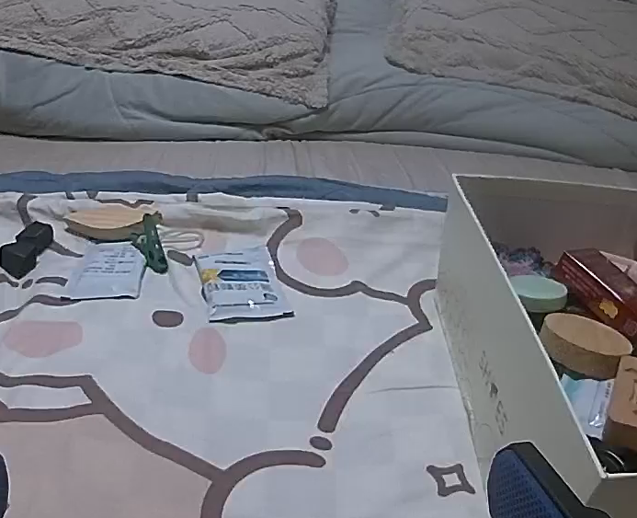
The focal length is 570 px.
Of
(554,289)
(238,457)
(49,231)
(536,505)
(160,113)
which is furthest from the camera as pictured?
(160,113)

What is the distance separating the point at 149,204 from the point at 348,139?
1.257 feet

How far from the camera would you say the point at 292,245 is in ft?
1.615

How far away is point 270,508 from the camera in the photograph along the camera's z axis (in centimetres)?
27.4

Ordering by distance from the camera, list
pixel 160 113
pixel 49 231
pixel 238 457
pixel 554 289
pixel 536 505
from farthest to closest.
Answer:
pixel 160 113 → pixel 49 231 → pixel 554 289 → pixel 238 457 → pixel 536 505

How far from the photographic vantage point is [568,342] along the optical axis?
32.7 centimetres

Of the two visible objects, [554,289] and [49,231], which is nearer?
[554,289]

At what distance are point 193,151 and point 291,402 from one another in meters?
0.461

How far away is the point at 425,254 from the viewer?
0.496 metres

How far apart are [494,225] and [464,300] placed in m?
0.102

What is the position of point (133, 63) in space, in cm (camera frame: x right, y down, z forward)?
(-25.1, -27.7, 73.3)

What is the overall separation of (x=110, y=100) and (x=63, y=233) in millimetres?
288

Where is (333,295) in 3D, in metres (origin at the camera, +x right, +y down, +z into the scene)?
(0.012, 0.028, 0.440)

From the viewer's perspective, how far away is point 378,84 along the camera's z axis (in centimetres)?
80.7

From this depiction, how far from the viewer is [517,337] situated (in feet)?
0.955

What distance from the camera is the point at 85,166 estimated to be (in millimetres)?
637

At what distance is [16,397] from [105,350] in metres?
0.072

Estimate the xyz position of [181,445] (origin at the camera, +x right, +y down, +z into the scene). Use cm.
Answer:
(-7.6, 10.6, 30.3)

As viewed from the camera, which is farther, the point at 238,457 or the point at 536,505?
the point at 238,457

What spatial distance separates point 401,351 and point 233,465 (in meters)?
0.150

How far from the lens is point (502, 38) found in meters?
0.843

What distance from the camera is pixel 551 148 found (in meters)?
0.800

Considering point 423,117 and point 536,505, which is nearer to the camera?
point 536,505
